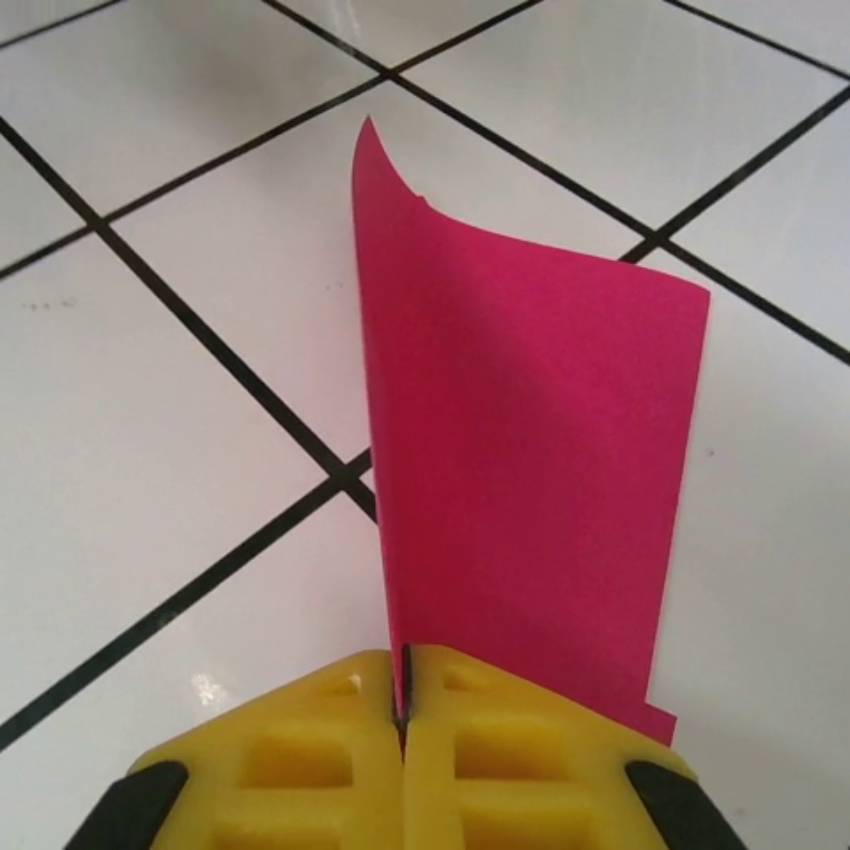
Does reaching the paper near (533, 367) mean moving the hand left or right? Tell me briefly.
right

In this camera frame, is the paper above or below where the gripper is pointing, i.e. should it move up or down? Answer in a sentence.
Shift up, then it points at the paper.

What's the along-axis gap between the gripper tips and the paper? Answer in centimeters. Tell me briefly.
Approximately 7 cm.

